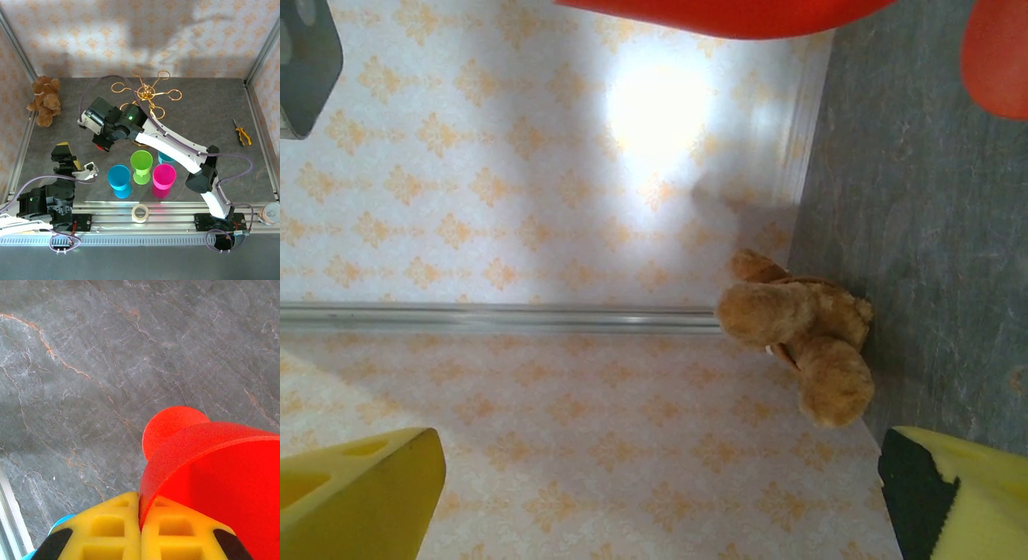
**Question:** From the jaws, how far left or right is the teddy bear seen at (800, 333)? Give it in millimeters. Use a full sentence.
**Answer:** The TCP must translate sideways to align with the teddy bear seen at (800, 333), by 149mm to the right.

**Question:** Estimate how much forward motion is left before the fingertips draw even with the teddy bear seen at (800, 333). Give it in millimeters. Use a full sentence.
**Answer:** The approach-axis offset between the TCP and the teddy bear seen at (800, 333) is 332mm.

